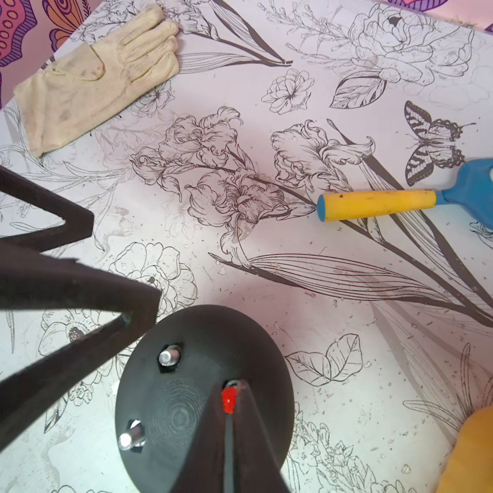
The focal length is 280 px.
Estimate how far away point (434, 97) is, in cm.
30.3
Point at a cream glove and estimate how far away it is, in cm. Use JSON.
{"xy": [73, 95], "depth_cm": 38.4}
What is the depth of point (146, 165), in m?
0.335
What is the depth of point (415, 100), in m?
0.305
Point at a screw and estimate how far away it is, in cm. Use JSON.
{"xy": [169, 356], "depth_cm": 14.8}
